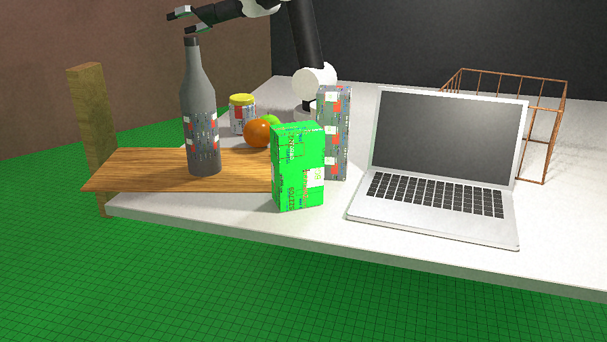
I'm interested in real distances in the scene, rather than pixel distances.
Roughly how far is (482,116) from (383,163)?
231 millimetres

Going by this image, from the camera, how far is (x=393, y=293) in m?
1.754

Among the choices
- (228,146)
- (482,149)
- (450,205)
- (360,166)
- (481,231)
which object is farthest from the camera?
(228,146)

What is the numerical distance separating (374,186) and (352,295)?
92.3 centimetres

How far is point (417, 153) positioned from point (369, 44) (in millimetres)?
780

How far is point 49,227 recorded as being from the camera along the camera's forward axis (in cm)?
215.2

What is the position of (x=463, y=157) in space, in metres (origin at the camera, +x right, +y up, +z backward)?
(0.342, 0.030, -0.951)

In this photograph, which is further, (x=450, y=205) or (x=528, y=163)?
(x=528, y=163)

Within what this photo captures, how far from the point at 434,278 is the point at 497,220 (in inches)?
42.47

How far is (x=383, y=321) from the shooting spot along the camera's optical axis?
5.329 ft

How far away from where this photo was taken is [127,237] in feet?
6.823

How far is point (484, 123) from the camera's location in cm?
93.1

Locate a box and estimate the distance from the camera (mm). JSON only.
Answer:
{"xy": [335, 127], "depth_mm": 932}

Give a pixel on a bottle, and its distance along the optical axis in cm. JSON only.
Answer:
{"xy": [199, 115], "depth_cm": 93.3}

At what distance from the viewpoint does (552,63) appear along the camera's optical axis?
4.895 ft

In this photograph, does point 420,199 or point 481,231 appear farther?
point 420,199

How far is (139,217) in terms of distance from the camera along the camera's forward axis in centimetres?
88.7

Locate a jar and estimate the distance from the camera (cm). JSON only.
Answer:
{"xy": [241, 111], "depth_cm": 118.4}

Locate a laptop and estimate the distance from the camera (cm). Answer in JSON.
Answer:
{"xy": [443, 166], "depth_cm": 96.5}

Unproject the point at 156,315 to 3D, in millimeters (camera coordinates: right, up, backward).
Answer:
(-544, -537, -1644)

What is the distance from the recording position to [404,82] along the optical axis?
165.7 centimetres
